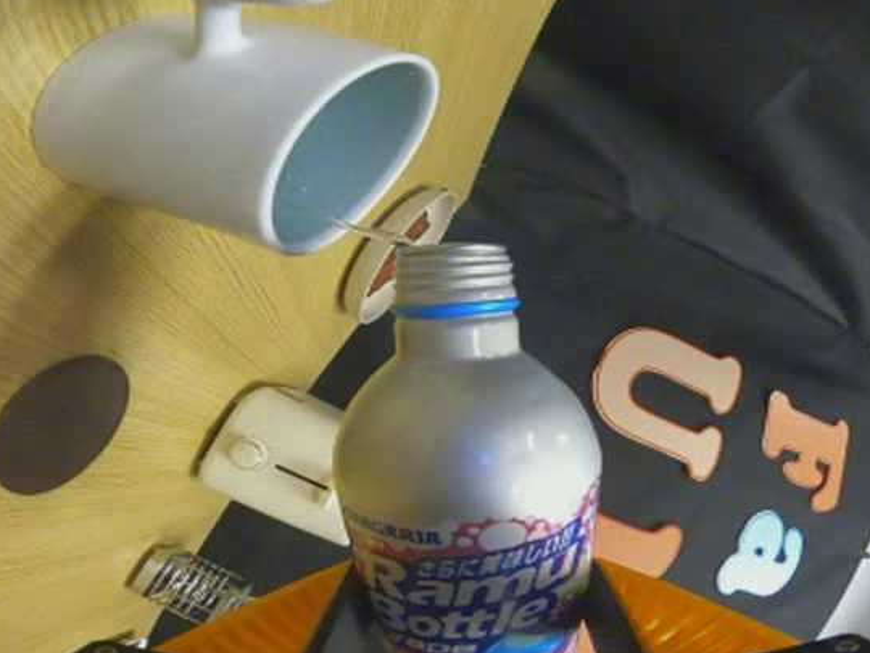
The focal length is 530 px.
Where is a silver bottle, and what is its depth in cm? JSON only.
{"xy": [466, 444], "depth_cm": 10.2}
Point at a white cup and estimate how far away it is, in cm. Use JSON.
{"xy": [223, 121], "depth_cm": 8.9}
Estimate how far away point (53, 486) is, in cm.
21.8
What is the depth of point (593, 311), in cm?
85.4
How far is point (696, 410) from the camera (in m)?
0.852
